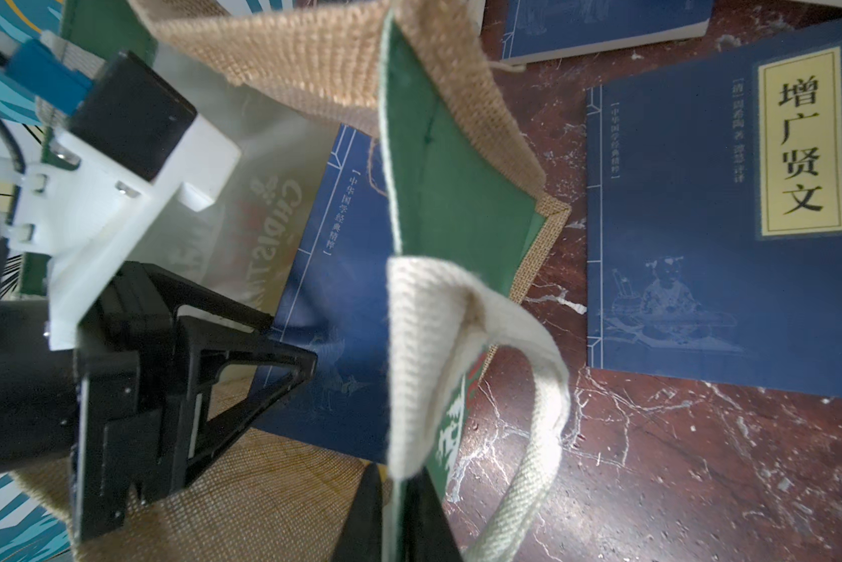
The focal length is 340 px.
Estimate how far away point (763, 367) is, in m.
0.185
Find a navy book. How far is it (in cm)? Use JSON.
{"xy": [734, 180], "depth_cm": 19.8}
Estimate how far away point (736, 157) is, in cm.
19.8
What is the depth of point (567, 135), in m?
0.256
